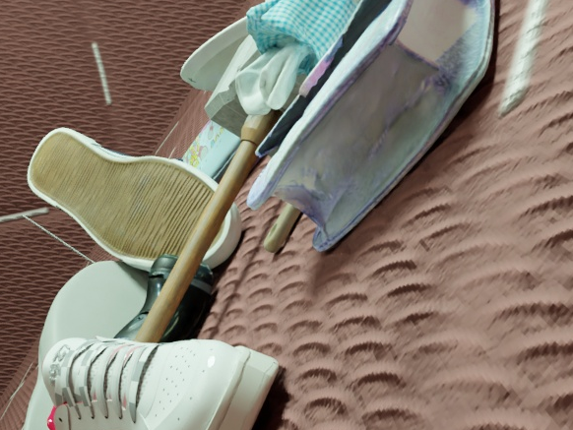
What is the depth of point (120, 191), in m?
0.828
